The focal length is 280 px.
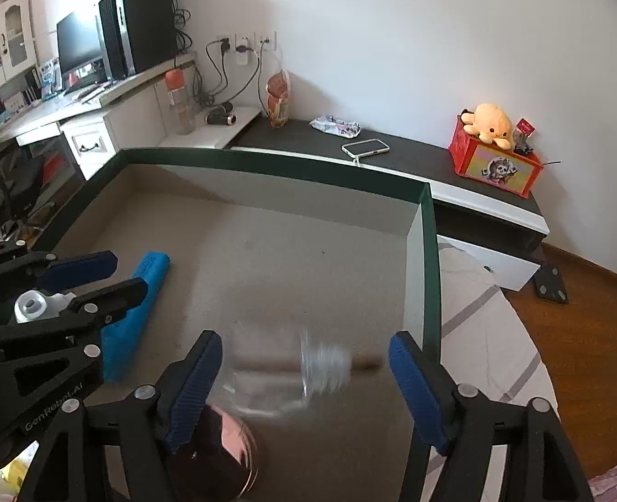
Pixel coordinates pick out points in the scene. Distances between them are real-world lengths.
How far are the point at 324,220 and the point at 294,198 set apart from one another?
0.030 m

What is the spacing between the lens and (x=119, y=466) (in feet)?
0.315

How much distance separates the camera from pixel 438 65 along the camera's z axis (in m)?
0.767

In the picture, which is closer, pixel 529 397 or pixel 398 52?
pixel 529 397

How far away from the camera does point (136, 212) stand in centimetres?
22.9

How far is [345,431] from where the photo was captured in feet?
0.405

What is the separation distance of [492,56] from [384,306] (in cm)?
107.0

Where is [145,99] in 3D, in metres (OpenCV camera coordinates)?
(-0.563, -0.536, 0.761)

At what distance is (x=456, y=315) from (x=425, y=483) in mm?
112

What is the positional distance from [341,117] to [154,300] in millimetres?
1056

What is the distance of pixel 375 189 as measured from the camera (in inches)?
7.79

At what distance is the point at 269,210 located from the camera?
0.767ft

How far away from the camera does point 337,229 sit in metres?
0.223

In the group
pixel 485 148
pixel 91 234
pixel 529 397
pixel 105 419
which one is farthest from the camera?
pixel 485 148

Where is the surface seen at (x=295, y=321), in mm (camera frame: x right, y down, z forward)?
(-8, 43, 171)

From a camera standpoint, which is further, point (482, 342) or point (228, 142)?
point (228, 142)

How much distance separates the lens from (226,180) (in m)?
0.221
